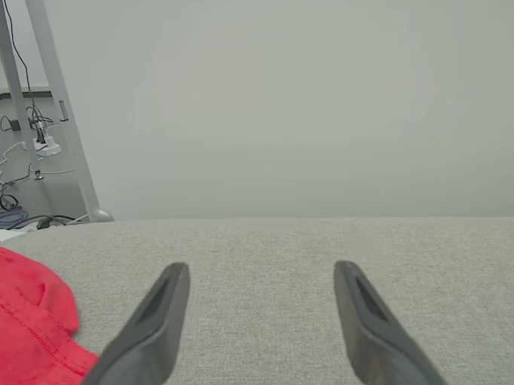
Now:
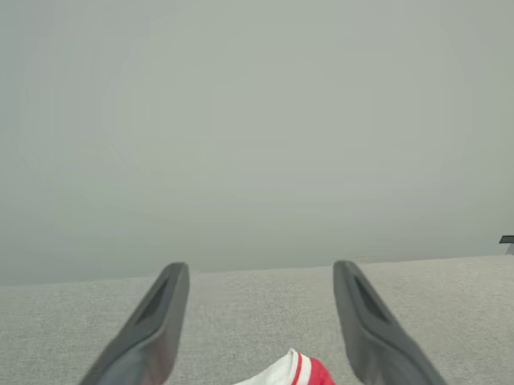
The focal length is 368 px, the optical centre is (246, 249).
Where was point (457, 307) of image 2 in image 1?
out of view
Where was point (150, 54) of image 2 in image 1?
[309, 9]
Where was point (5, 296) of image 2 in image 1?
[192, 224]
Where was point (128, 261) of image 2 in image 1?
[273, 210]
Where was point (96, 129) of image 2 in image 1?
[255, 85]
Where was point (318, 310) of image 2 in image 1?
[478, 250]
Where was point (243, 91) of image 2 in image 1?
[399, 37]
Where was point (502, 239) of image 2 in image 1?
out of view
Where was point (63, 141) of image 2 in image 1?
[226, 98]
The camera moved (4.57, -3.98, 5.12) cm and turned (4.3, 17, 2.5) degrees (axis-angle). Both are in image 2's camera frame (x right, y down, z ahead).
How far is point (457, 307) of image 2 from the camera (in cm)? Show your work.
In image 1: out of view, so can't triangulate
Depth ≈ 41.5 cm
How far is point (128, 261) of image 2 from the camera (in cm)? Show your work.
In image 1: (273, 210)
Lens distortion: small
With the camera's turn undone = (273, 210) rotated by (-4.3, -17, -2.5) degrees = (161, 239)
Shift in x = 161 - 128 = 33 px
Pixels from centre = 161 - 246 = -85 px
Depth = (focal length * move right - pixels from centre * move ahead) / shift = (368 * 4.57 - (-85) * 5.12) / 33 = (1681.76 - (-435.2)) / 33 = 2116.96 / 33 = 64.2 cm
